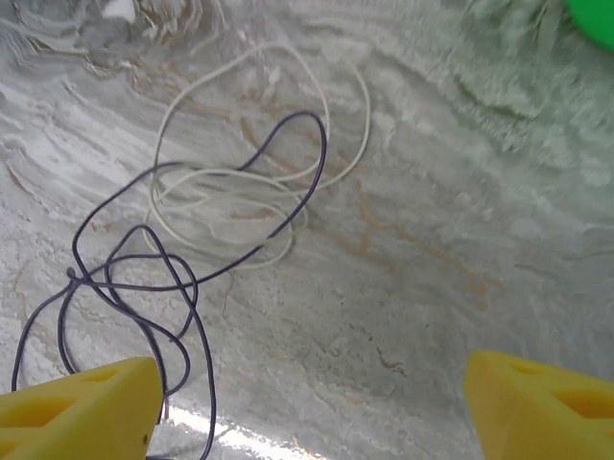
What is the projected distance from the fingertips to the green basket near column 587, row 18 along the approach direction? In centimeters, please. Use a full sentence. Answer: Along where the gripper points, the separation between its tips and the green basket near column 587, row 18 is 10.7 centimeters.
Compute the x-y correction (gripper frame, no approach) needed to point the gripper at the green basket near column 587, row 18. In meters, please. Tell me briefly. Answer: You'd move 0.115 meters right and 0.086 meters up.
